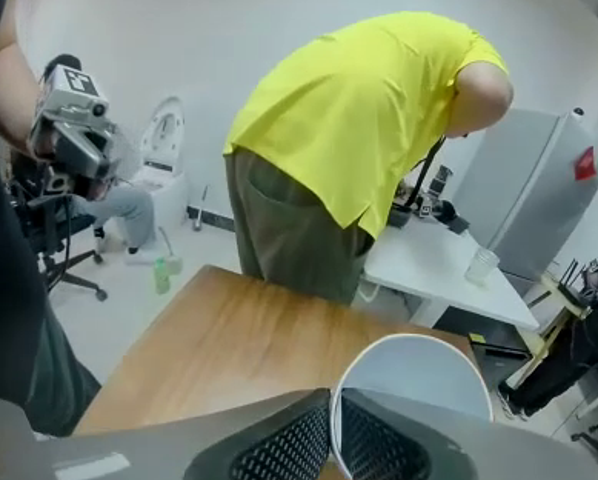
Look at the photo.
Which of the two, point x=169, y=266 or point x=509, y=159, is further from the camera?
point x=169, y=266

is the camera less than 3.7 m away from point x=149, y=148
yes

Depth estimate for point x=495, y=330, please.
0.78 m

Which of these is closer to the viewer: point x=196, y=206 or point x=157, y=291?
point x=157, y=291

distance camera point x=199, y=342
0.32 m

